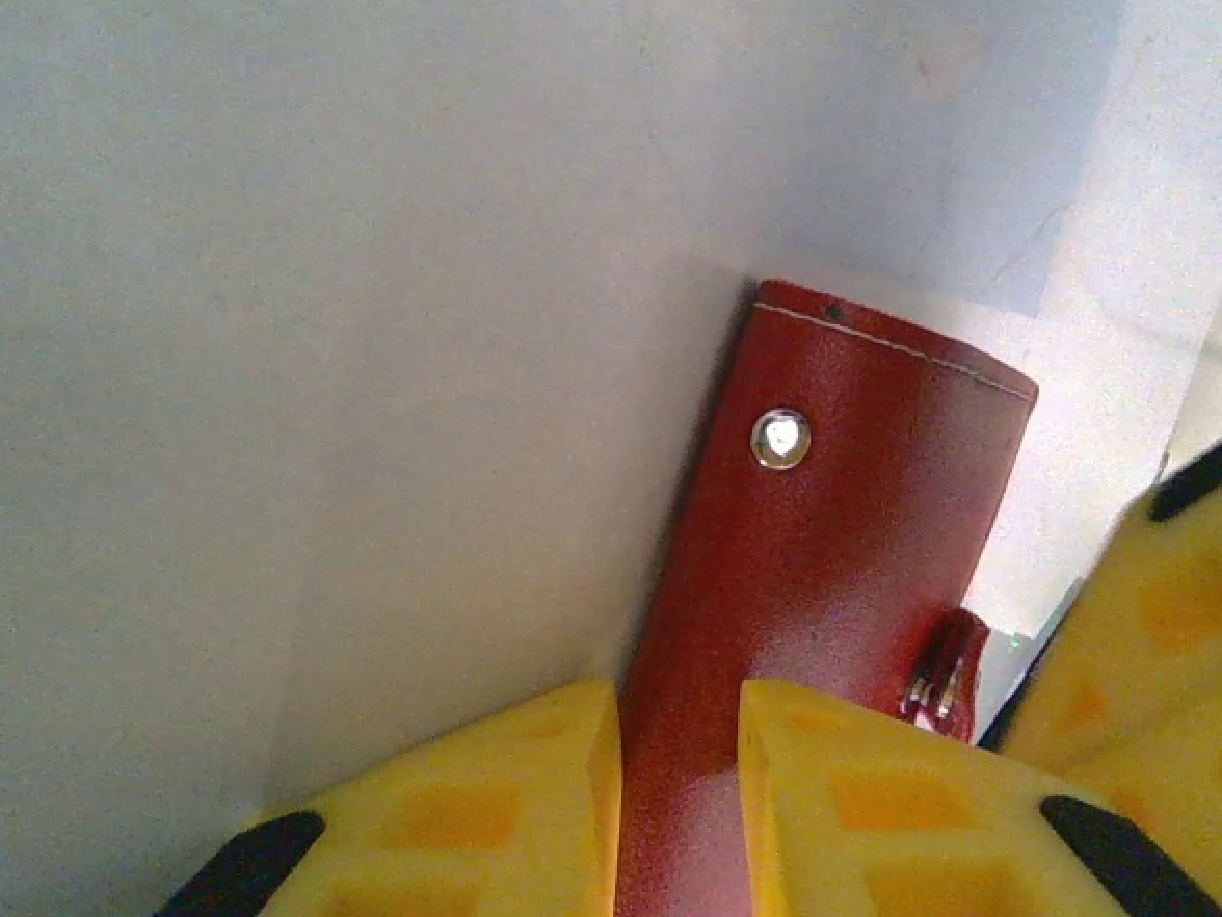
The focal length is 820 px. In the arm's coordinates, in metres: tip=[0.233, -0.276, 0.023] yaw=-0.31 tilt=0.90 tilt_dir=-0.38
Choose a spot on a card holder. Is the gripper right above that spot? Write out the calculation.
Card holder: at (853, 483)
Spot straight below the gripper: (679, 721)
Offset right in the image ~ 0.021 m
Offset up in the image ~ 0.025 m
Image right, in the arm's axes = (cos(yaw), sin(yaw)) = (cos(-0.31), sin(-0.31)) = (0.952, -0.305)
Image up, in the arm's axes = (-sin(yaw), cos(yaw)) = (0.305, 0.952)
Move = offset right * image right + offset up * image up = 0.021 * (0.952, -0.305) + 0.025 * (0.305, 0.952) = (0.028, 0.017) m
Goal = tip + move = (0.233, -0.276) + (0.028, 0.017) = (0.261, -0.259) m
Distance to move = sqrt(0.028**2 + 0.017**2) = 0.033 m
Lined up (within 0.02 m)? 0.033 >= 0.02, so no
